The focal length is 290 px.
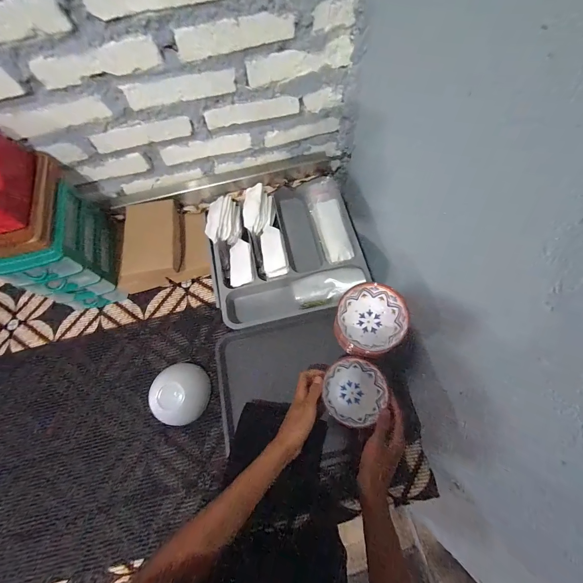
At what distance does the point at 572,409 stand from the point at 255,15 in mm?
663

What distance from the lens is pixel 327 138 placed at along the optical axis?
0.671 meters

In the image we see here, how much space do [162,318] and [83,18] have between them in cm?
52.7

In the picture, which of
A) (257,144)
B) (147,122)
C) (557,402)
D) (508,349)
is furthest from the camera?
(257,144)

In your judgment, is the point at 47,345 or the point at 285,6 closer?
the point at 285,6

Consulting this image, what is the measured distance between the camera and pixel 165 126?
22.59 inches

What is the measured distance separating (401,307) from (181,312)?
0.489 m

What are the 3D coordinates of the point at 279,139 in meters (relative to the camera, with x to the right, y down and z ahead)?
(-0.028, -0.348, 0.656)

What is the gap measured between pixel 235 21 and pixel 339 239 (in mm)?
407

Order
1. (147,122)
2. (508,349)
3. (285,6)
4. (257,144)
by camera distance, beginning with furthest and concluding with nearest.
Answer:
(257,144) → (147,122) → (285,6) → (508,349)

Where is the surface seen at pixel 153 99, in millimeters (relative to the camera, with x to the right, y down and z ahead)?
(-251, -349, 521)

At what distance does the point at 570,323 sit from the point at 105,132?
0.763 meters

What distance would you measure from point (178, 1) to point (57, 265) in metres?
0.472

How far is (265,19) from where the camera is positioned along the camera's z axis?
0.448 metres

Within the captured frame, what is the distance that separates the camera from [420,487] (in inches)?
19.87

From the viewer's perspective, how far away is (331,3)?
44.8 cm

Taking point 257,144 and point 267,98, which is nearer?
point 267,98

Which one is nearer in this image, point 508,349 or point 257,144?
point 508,349

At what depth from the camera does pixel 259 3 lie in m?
0.432

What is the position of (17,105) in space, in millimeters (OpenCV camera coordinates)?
(-472, -320, 493)

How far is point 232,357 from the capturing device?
0.627 meters

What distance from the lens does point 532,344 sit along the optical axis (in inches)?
12.91

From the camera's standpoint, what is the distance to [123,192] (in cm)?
68.4
